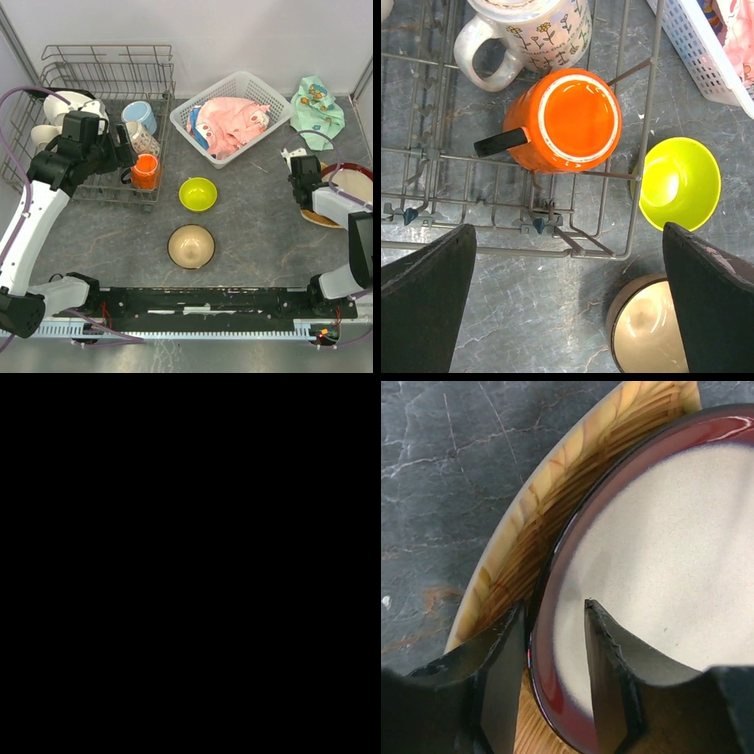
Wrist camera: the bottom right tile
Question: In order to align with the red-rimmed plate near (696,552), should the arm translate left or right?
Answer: right

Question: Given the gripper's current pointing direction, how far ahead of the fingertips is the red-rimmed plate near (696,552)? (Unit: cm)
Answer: 4.0

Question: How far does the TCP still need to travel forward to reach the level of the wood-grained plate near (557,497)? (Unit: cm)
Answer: 2.4

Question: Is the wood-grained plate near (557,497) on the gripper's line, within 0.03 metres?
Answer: no

